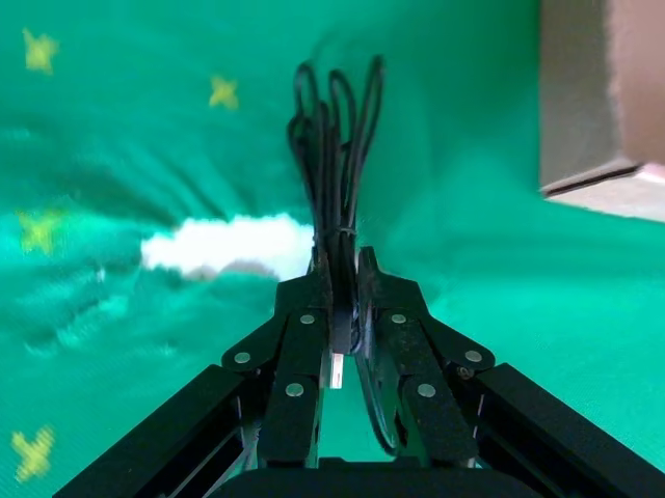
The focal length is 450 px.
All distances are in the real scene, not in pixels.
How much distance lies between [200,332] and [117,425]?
0.135 ft

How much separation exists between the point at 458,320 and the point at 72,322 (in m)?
0.15

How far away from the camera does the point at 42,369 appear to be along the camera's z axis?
145 mm

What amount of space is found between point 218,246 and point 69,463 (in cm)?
8.9

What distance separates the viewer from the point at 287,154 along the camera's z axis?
18.8 cm

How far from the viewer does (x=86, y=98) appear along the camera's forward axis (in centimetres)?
16.3

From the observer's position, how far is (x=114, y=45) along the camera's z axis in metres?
0.17

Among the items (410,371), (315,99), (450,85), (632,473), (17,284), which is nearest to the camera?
(632,473)

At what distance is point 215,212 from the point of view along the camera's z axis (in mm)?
173

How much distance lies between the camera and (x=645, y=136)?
25.7cm

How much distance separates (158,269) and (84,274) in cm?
2.5

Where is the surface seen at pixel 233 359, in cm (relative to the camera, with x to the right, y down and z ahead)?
(-2.2, 2.5, 10.0)

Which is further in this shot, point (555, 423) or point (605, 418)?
point (605, 418)

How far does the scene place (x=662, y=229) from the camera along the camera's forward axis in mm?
263

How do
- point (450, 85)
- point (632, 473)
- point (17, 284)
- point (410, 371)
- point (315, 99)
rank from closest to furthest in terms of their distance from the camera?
point (632, 473), point (410, 371), point (17, 284), point (315, 99), point (450, 85)

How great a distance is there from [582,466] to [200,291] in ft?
0.43

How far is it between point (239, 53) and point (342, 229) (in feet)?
0.30

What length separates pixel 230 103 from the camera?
18.2 centimetres

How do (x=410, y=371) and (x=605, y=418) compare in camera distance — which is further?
(x=605, y=418)

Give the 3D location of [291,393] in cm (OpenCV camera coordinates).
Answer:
(-0.8, 2.8, 8.6)

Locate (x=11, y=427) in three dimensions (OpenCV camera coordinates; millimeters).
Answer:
(-104, 58, 140)

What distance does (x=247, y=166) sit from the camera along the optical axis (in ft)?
0.59
